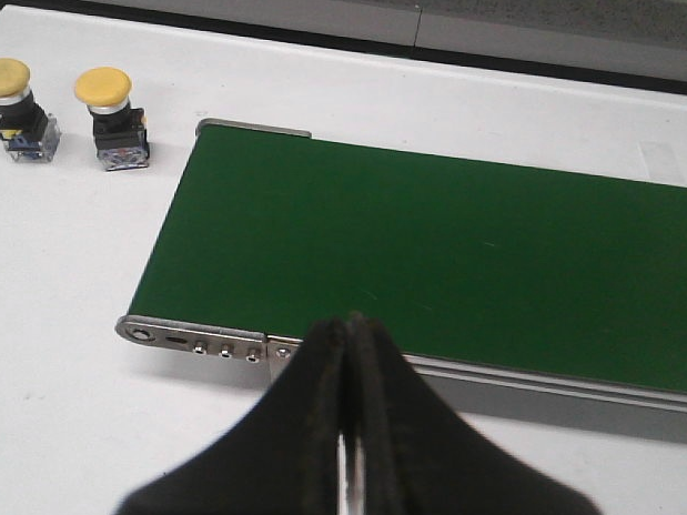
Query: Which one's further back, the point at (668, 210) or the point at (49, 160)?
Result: point at (49, 160)
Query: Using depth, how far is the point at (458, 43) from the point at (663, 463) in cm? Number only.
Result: 39.1
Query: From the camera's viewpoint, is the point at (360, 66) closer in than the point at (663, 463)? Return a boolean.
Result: false
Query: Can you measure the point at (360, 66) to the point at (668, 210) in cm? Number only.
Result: 30.4
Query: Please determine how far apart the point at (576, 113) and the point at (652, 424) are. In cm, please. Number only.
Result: 29.1
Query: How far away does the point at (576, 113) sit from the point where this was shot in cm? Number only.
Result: 51.3
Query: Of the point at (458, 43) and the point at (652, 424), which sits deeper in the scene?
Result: point at (458, 43)
